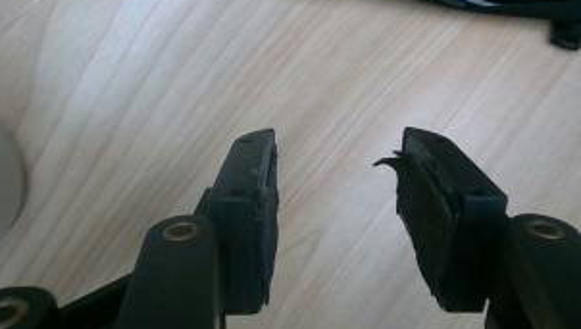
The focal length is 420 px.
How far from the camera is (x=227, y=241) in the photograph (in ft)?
0.264

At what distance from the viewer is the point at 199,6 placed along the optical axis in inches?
6.35

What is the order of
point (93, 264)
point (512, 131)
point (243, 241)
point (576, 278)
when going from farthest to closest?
1. point (512, 131)
2. point (93, 264)
3. point (243, 241)
4. point (576, 278)

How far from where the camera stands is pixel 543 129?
0.560ft

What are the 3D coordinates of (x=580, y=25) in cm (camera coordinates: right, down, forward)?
(12.2, -5.8, 16.9)

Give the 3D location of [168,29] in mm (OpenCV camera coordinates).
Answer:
(-46, -51, 159)

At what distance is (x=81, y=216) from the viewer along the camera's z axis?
150 mm

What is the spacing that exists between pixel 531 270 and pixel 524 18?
15.2 cm

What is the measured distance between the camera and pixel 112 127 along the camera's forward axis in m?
0.154

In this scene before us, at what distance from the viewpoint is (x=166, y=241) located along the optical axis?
7.4cm

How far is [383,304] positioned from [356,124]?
71 mm

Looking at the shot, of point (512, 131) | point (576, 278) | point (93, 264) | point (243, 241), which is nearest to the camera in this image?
point (576, 278)

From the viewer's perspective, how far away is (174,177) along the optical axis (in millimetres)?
155

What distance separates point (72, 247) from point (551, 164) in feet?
0.623

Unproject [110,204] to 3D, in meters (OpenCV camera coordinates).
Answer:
(-0.064, 0.015, 0.152)

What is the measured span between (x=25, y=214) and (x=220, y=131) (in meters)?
0.073

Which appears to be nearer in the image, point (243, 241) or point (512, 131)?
point (243, 241)

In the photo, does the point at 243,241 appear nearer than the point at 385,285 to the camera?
Yes

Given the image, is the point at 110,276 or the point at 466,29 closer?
the point at 110,276

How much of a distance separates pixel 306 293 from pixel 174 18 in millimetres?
115

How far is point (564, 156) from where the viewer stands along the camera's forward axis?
171 millimetres

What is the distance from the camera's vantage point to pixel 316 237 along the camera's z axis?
0.517 feet
